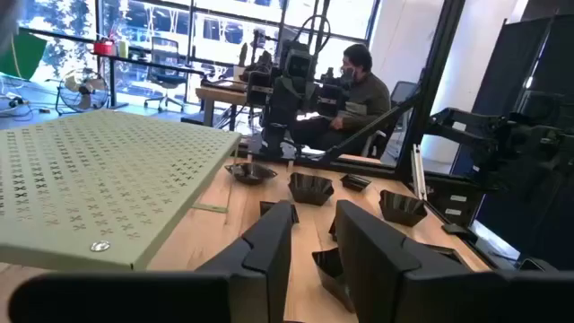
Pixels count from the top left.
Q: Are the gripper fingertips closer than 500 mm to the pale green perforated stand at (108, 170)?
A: yep
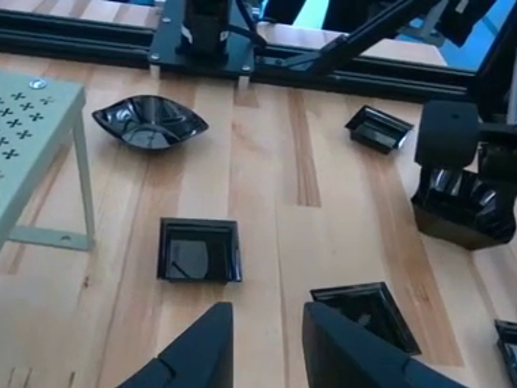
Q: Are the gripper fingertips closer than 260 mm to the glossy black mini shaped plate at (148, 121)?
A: nope
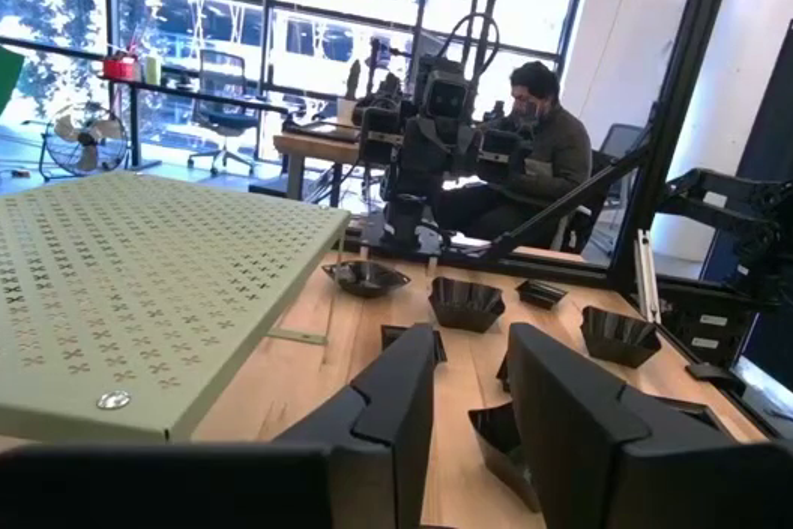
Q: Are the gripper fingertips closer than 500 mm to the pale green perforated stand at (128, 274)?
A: yep
